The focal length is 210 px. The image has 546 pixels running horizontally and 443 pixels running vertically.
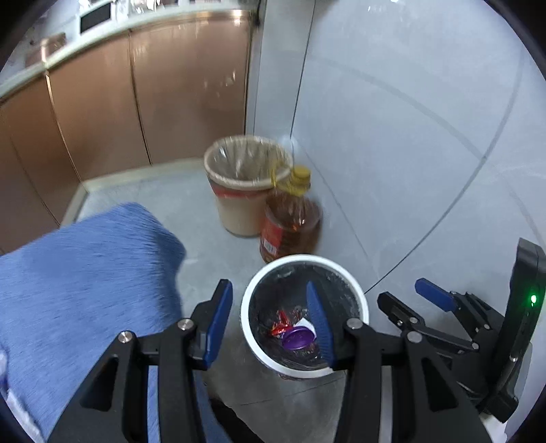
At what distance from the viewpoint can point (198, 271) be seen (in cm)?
67.2

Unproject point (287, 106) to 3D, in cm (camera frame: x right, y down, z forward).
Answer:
(5.9, -42.5, 63.4)

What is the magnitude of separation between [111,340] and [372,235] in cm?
43.9

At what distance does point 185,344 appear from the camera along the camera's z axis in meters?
0.066

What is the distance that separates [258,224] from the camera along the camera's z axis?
2.284 ft

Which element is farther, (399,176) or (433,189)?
(399,176)

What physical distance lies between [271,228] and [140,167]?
29.52 inches

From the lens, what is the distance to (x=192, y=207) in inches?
33.17

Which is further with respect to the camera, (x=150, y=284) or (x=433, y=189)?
(x=433, y=189)

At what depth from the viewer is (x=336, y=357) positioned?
0.064 metres

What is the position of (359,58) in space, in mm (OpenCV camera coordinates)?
(181, -347, 292)

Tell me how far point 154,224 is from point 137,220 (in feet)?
0.068

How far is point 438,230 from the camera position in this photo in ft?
0.747

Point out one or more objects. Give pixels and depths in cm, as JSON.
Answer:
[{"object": "large oil bottle", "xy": [290, 222], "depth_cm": 55.6}, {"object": "red wrapper", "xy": [280, 327], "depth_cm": 49.7}, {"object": "purple plastic lid", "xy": [298, 338], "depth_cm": 47.9}, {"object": "beige bin", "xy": [244, 190], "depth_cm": 55.5}, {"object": "white trash bin", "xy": [361, 300], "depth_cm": 38.5}]

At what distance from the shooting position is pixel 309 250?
2.206ft

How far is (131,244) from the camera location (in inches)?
6.95

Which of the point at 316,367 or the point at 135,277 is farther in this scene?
the point at 316,367

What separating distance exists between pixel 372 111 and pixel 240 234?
0.581 meters
